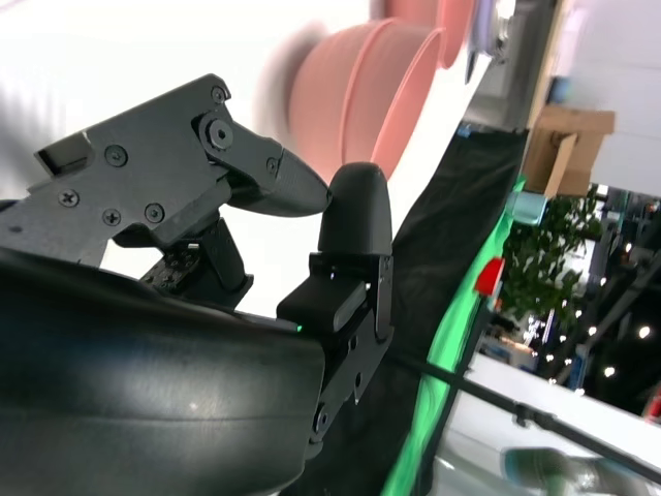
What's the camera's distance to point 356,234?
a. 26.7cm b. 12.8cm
b.
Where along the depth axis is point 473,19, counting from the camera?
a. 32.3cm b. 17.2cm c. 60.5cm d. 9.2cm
c.
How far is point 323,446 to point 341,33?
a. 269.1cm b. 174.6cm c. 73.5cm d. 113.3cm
c.
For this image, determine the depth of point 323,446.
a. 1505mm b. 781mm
b.
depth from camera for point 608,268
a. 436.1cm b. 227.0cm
a.
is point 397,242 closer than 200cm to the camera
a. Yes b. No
a.
